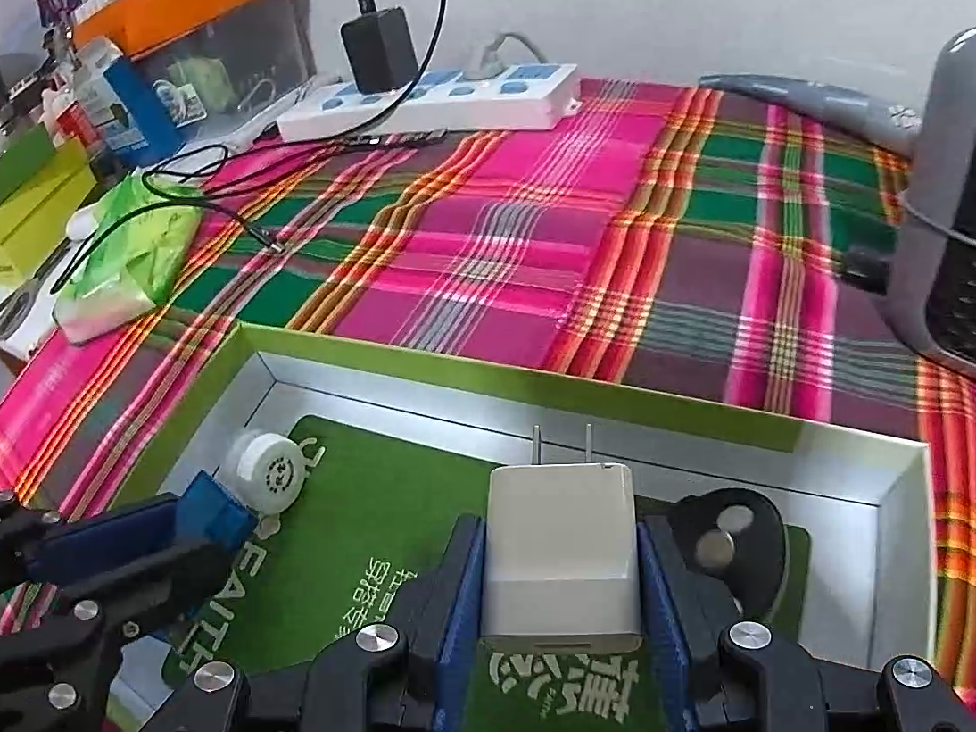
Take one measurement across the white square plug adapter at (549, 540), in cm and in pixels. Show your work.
True size ≈ 3.1 cm
Edges: (486, 540), (636, 542)
Size in the image = √((636 - 486)² + (542 - 540)²) = 150 px
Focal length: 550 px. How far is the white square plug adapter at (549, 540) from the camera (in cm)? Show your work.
Distance from the camera = focal length × true size / size in the image = 550 × 3.1 / 150 = 11.4 cm
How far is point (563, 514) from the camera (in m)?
0.11
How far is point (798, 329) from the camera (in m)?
0.20
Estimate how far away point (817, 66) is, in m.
0.41
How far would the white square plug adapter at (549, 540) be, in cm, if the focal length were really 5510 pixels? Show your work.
Distance from the camera = focal length × true size / size in the image = 5510 × 3.1 / 150 = 113.9 cm
